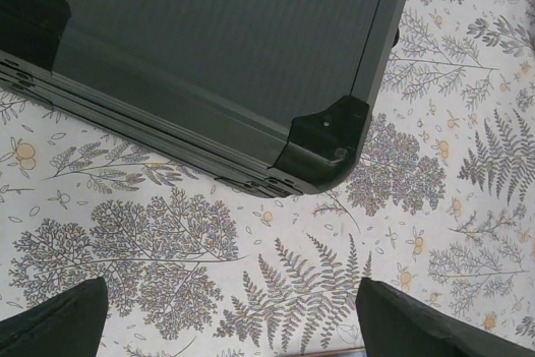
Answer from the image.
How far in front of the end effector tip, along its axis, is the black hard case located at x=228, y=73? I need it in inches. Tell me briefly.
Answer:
The black hard case located at x=228, y=73: 4.4 inches.
